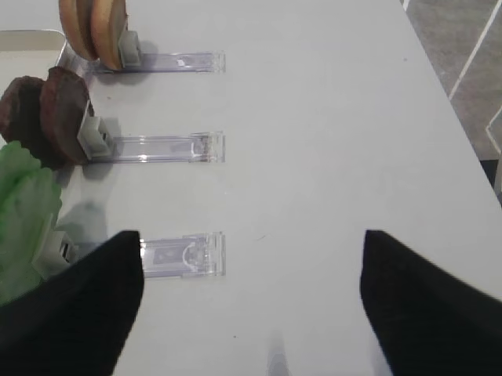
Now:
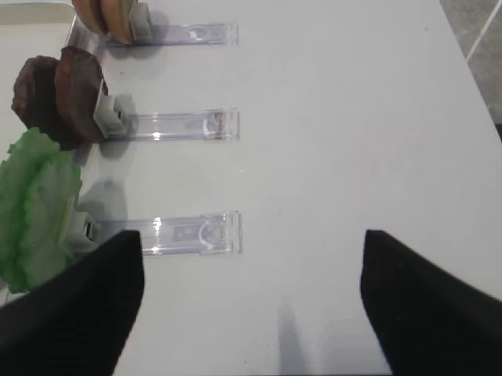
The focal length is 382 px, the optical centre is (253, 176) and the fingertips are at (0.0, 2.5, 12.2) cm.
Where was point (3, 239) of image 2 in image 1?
out of view
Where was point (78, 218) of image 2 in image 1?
[55, 237]
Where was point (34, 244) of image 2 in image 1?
[7, 259]
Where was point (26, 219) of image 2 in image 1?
[1, 232]
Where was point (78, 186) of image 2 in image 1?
[57, 205]
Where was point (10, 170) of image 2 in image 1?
out of view
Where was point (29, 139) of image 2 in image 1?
[9, 152]
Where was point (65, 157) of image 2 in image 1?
[46, 173]
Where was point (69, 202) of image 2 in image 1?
[47, 220]
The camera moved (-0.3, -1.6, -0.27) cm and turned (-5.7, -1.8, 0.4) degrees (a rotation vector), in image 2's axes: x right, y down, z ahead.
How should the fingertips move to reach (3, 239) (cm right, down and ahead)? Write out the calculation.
Match in image 1: out of view, so can't triangulate
Depth by eye ≈ 24.1 cm
Right of the camera ≈ -15.6 cm
Down from the camera ≈ 4.0 cm
From the fingertips = (right, down, depth) - fingertips = (-15.6, 4.0, 24.1) - (0.0, 2.5, 12.2) = (-15.6, 1.5, 11.9) cm
Would the fingertips close on that exact spot? no
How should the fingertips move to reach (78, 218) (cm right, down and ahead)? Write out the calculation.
Match in image 1: (55, 237)
Lens distortion: small
Corrected for the turn = (55, 237) rotated by (5.7, 1.8, -0.4) degrees = (72, 199)
Disparity in y = 199 - 218 = -19 px
Pixels from centre = 199 - 176 = 23 px
Depth = (focal length · move down - pixels from centre · move ahead) / disparity = (382 · (-1.6) - 23 · (-0.27)) / (-19) = (-611.2 - (-6.21)) / (-19) = -604.99 / (-19) = 31.8 cm
Right of the camera ≈ -14.4 cm
Down from the camera ≈ 3.5 cm
From the fingertips = (right, down, depth) - fingertips = (-14.4, 3.5, 31.8) - (0.0, 2.5, 12.2) = (-14.4, 1.0, 19.6) cm
Would the fingertips close on that exact spot? no
